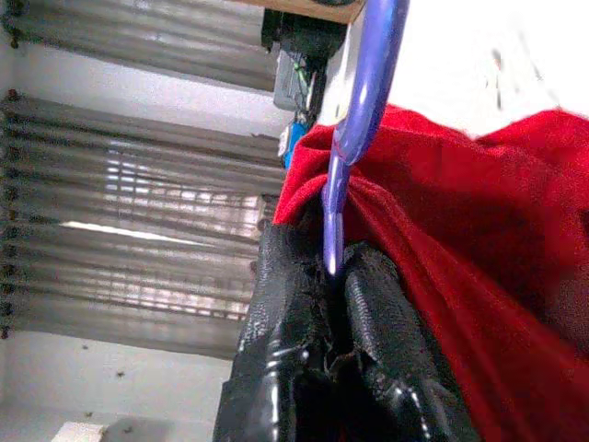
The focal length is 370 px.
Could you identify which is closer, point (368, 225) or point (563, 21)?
point (368, 225)

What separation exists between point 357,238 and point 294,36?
101.1 cm

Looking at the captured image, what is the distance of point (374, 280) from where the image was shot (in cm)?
7.2

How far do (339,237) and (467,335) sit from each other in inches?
1.53

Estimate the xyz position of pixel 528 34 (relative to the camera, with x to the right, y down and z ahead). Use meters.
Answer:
(0.155, -0.124, 0.243)

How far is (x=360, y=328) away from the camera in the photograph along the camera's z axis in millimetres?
63

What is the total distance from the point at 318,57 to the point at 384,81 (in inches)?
45.10

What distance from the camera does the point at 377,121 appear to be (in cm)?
6.6

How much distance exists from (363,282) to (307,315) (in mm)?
14

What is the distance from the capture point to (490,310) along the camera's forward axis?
0.09 meters

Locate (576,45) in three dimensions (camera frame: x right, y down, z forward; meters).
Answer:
(0.154, -0.096, 0.201)

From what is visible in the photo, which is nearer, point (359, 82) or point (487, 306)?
point (359, 82)

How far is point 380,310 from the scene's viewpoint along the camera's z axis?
6.5cm

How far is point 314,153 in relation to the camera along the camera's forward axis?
3.90 inches

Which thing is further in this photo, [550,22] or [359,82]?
[550,22]

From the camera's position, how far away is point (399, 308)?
0.07 m

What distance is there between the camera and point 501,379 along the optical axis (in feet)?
0.28
